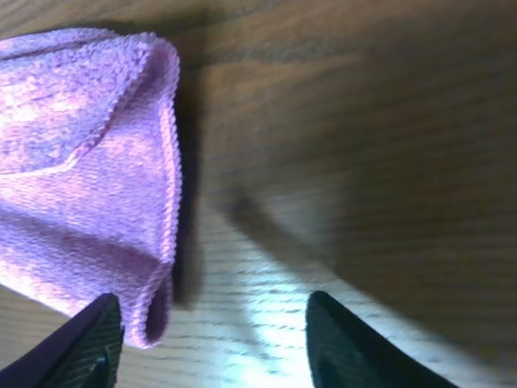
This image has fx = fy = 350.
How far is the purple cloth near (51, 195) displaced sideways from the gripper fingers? 2.8 in left
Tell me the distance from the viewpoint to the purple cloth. 6.0 in
